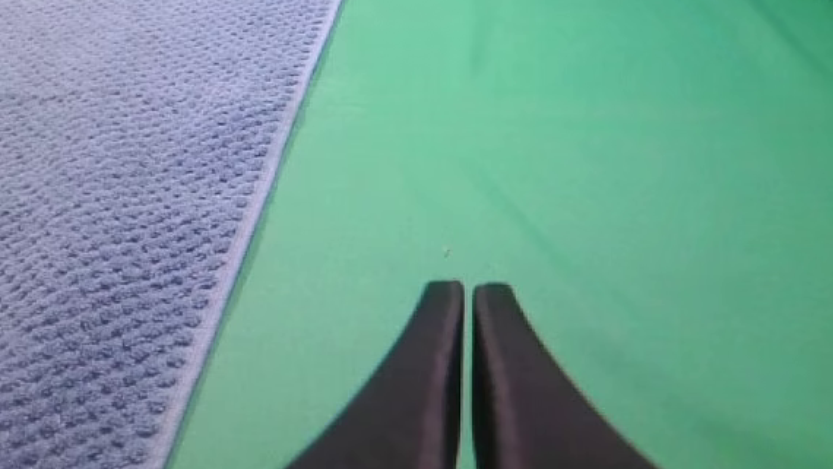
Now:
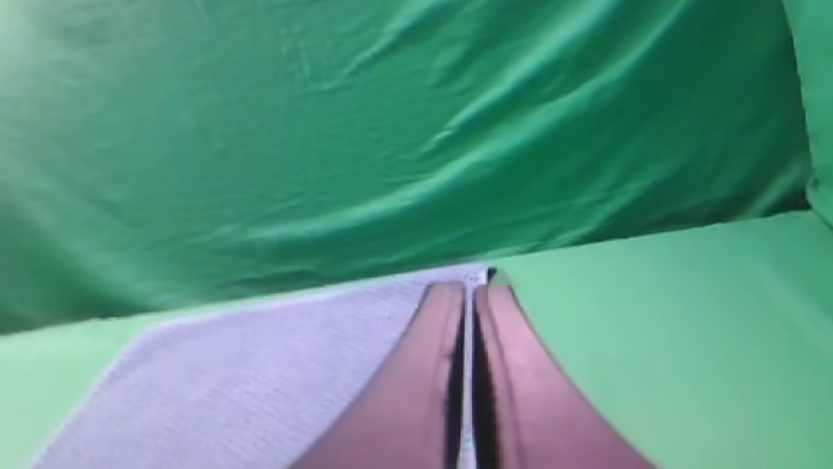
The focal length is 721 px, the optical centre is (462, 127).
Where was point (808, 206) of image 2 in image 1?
out of view
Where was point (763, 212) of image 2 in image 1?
out of view
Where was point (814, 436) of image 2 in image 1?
[686, 66]
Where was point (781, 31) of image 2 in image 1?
out of view
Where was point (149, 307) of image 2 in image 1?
out of view
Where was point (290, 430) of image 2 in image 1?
out of view
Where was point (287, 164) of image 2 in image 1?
out of view
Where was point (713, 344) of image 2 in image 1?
out of view
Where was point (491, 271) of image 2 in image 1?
out of view
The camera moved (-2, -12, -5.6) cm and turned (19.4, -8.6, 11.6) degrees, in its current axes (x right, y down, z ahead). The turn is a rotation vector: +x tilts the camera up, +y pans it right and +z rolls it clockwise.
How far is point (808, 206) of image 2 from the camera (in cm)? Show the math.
Match in image 1: out of view, so can't triangulate
Depth by eye ≈ 73.0 cm
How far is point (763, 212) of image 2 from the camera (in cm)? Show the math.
Match in image 1: out of view, so can't triangulate
Depth by eye ≈ 74.8 cm
